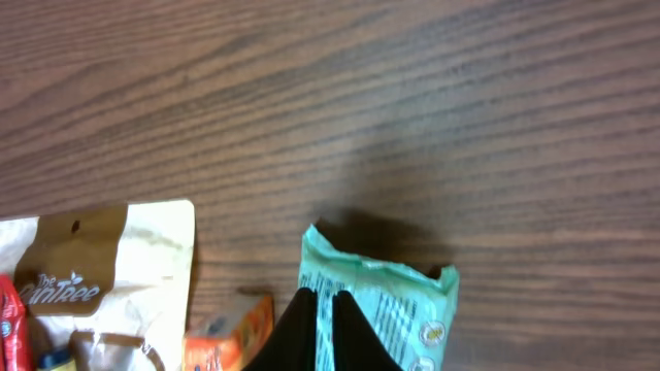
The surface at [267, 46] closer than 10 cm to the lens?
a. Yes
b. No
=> b. No
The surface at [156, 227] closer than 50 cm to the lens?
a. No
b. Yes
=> b. Yes
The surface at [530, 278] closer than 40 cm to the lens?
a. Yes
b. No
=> a. Yes
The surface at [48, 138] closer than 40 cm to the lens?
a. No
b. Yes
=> b. Yes
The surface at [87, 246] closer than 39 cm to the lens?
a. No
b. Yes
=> b. Yes
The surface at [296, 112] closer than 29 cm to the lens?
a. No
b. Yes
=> b. Yes
